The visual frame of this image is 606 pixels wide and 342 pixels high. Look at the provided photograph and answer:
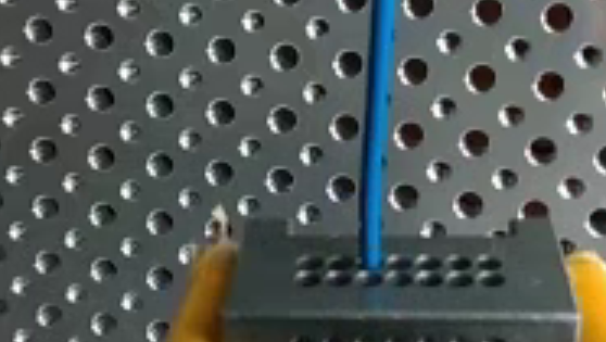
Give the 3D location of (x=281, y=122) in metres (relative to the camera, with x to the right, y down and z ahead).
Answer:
(-0.007, -0.015, 0.309)

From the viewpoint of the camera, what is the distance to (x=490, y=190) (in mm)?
294

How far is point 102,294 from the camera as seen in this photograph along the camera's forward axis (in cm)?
34.2

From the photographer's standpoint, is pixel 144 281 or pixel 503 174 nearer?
pixel 503 174

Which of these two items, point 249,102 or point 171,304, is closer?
point 249,102

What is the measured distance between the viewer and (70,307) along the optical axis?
347 mm

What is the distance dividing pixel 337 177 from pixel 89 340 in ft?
0.361

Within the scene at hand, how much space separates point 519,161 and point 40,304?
17.3 cm

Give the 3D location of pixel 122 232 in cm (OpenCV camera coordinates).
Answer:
(-6.0, 2.0, 33.2)

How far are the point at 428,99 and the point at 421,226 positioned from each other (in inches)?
1.63

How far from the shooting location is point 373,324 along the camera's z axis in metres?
0.108

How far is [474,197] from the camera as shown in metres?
0.301

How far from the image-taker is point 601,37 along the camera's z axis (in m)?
0.272

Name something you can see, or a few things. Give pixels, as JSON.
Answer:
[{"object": "connector", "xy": [402, 294]}, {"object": "blue cable", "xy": [379, 1]}]

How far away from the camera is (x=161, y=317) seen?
1.112ft

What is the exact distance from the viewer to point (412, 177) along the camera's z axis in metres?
0.300

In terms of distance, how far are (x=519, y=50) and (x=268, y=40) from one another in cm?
7.6

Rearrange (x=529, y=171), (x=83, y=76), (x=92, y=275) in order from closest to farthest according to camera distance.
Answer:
(x=529, y=171), (x=83, y=76), (x=92, y=275)
